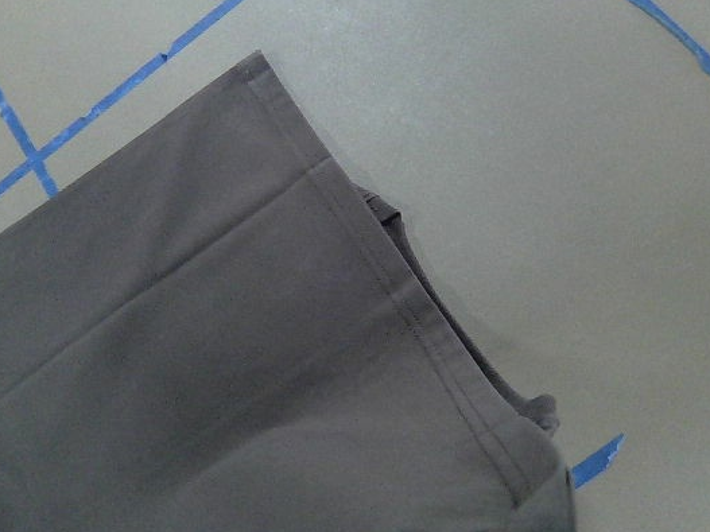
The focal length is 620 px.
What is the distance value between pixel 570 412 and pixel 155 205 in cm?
30.6

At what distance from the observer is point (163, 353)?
0.416 metres

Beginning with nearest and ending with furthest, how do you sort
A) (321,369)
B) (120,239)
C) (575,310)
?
1. (575,310)
2. (321,369)
3. (120,239)

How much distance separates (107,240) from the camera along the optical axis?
1.458 ft

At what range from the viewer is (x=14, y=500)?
414mm

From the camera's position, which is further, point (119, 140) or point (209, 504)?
point (119, 140)

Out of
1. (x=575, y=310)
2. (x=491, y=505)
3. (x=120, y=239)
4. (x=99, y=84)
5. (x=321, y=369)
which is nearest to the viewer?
(x=491, y=505)

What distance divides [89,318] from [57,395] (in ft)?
0.187

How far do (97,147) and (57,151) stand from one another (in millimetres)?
35

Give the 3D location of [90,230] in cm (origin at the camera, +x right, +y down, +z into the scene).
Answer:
(-19.2, -2.5, 44.9)

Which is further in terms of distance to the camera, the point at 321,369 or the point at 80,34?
the point at 80,34

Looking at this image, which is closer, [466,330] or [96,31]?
[466,330]

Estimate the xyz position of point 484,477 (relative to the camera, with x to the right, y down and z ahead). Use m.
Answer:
(0.072, 0.119, 0.349)

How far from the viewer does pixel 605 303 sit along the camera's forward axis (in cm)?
36.4

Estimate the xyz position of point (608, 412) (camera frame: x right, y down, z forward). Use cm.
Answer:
(14.1, 8.2, 35.0)

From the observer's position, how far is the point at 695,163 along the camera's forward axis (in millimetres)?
371

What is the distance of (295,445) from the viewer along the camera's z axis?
14.95 inches

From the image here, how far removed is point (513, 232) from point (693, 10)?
17.8 cm

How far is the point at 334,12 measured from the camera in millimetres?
445

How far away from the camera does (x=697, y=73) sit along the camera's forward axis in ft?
1.254

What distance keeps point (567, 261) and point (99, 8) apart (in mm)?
405

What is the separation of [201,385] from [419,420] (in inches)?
5.67

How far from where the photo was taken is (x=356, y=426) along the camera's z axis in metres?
0.377
